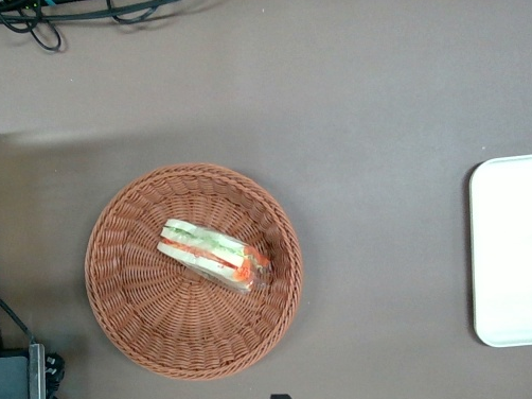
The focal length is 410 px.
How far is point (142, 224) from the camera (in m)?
0.591
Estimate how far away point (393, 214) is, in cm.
58.3
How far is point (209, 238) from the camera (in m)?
0.505
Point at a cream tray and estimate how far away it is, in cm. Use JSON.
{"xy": [511, 255], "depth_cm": 57.5}
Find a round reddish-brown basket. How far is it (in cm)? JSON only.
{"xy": [185, 360], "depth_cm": 58.7}
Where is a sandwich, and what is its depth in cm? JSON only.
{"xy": [214, 255], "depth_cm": 48.8}
